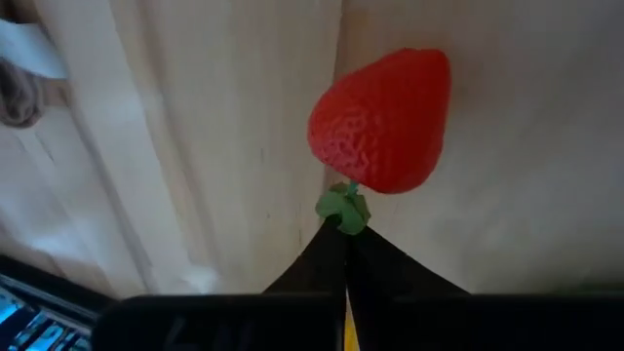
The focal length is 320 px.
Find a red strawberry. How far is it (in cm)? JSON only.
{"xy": [384, 123], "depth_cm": 7.8}
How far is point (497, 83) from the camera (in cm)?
9.5
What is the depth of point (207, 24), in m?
0.114
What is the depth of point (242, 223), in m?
0.180
